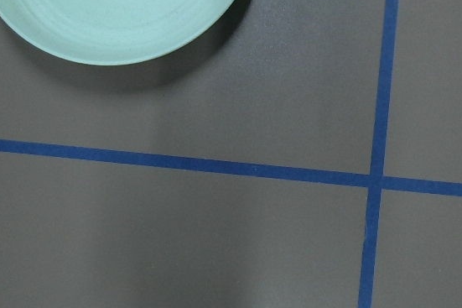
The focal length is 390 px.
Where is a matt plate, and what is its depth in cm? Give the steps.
Location: (96, 15)
Edge pixels: (0, 15), (220, 15)
Size in pixels = 220 - 0 = 220 px
Real size ≈ 16.6 cm
Depth = focal length × real size / size in pixels = 390 × 16.6 / 220 = 29.4 cm
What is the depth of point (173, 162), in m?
0.313
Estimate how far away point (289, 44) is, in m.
0.309
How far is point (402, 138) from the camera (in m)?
0.302
